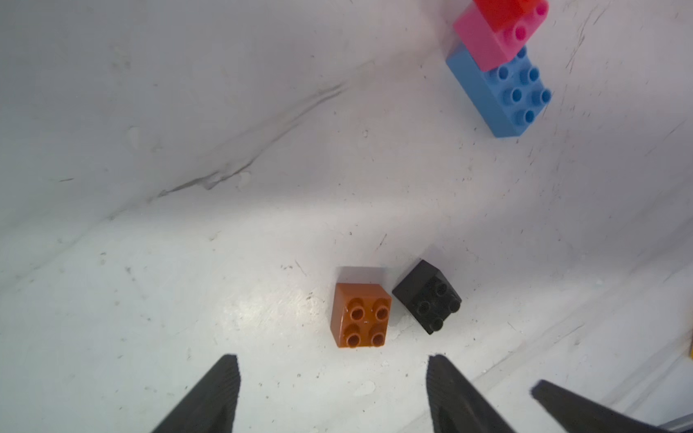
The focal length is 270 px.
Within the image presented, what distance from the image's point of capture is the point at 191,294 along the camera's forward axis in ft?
0.508

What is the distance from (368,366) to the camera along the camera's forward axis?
199 millimetres

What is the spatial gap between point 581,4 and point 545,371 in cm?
27.7

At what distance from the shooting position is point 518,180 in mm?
210

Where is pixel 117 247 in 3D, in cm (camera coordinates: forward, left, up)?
(14.0, 12.0, -1.5)

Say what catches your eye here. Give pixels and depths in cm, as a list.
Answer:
- long blue brick (511, 97): 16.7 cm
- orange brick (360, 314): 16.8 cm
- black brick (428, 298): 18.1 cm
- pink brick (490, 37): 14.1 cm

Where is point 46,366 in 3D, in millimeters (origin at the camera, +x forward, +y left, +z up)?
(140, 159, -74)

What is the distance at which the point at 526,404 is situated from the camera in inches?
10.10

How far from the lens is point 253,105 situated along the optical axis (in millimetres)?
147

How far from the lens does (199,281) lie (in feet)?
0.509

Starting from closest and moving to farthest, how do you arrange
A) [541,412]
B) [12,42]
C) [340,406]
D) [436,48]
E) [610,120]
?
[12,42] → [436,48] → [340,406] → [610,120] → [541,412]

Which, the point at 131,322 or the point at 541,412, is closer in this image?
the point at 131,322

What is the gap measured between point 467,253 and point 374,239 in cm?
7.6

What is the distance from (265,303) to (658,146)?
346 millimetres

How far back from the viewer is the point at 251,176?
15.4 centimetres

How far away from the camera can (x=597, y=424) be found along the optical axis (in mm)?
153

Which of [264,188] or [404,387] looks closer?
[264,188]

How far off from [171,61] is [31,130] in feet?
0.228
